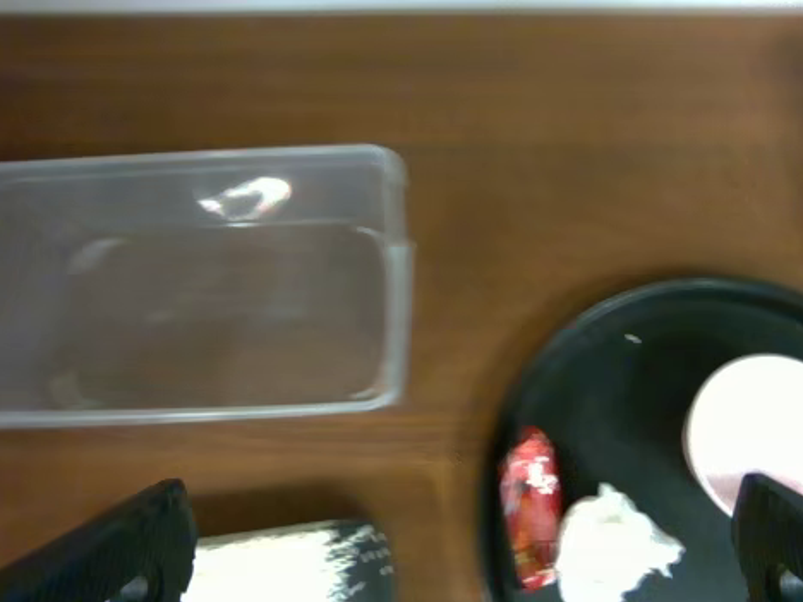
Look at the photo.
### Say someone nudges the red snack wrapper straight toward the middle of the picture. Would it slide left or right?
Left.

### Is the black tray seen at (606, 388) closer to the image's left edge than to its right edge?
No.

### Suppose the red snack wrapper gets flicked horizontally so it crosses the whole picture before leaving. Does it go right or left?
Left.

